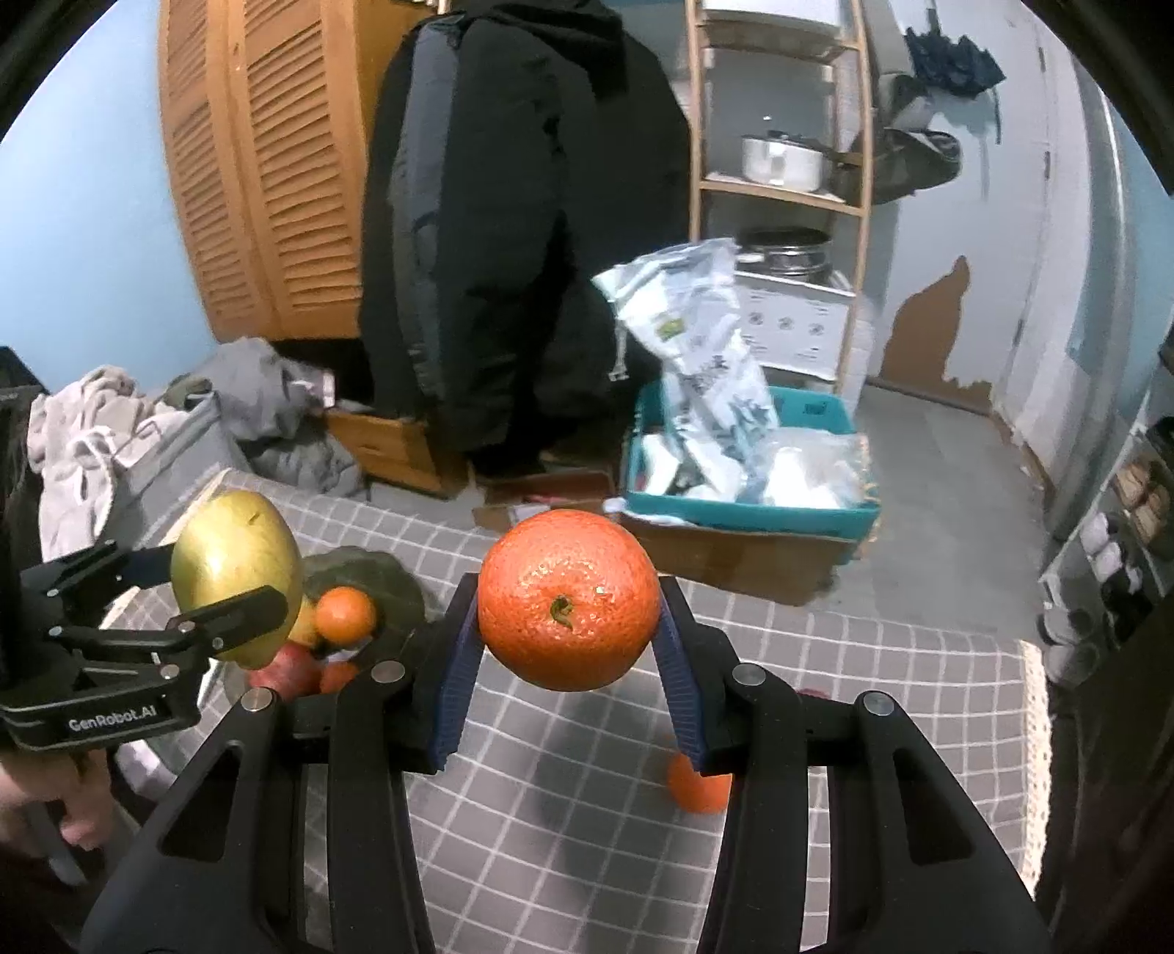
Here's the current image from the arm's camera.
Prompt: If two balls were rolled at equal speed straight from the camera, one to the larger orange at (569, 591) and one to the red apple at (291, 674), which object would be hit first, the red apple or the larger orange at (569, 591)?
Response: The larger orange.

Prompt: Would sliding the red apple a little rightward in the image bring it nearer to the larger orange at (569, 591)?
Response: Yes.

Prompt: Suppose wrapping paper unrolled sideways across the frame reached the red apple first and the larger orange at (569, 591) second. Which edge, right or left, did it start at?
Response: Left.

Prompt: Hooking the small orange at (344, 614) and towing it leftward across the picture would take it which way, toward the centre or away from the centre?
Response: Away from the centre.

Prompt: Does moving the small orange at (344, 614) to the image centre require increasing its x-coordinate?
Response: Yes.

